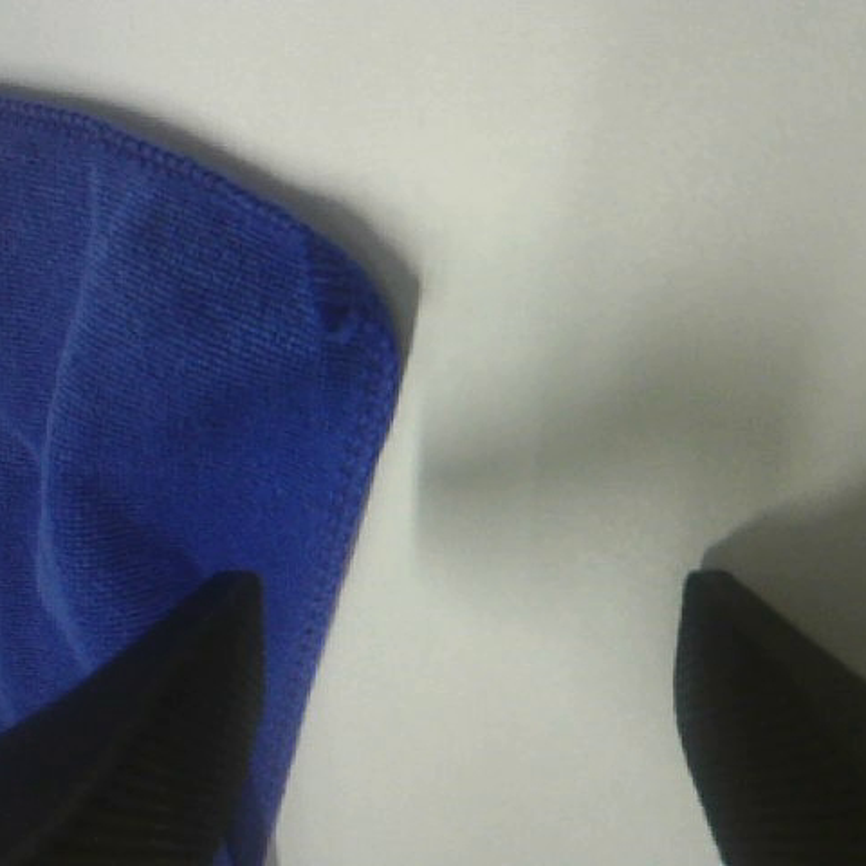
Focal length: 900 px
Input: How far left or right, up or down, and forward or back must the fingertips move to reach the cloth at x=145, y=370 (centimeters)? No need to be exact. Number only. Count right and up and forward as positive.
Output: [-6, 2, 5]
